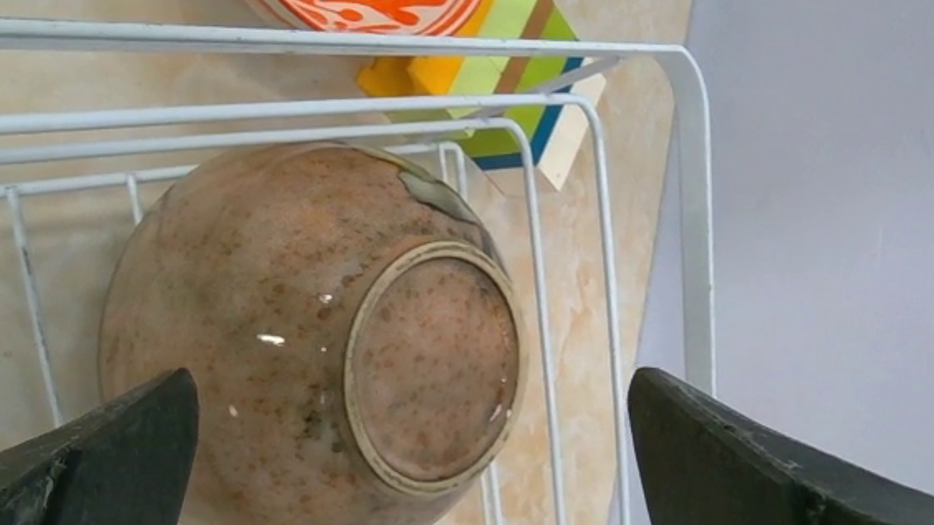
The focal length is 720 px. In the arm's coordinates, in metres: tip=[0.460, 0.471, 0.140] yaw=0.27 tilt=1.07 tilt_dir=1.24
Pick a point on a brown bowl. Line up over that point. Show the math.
Brown bowl: at (312, 353)
Where the gripper would land: (376, 397)
Error right in the image ~ -0.012 m
Error up in the image ~ 0.010 m
Image right, in the arm's axes = (cos(yaw), sin(yaw)) = (cos(0.27), sin(0.27)) = (0.964, 0.267)
Image up, in the arm's axes = (-sin(yaw), cos(yaw)) = (-0.267, 0.964)
Move = error right * image right + error up * image up = -0.012 * (0.964, 0.267) + 0.010 * (-0.267, 0.964) = (-0.014, 0.006) m
Goal = tip + move = (0.460, 0.471) + (-0.014, 0.006) = (0.446, 0.477) m
Length of the move = sqrt((-0.014)**2 + 0.006**2) = 0.015 m
Lined up to begin with (within 0.02 m)? 0.015 < 0.02, so yes
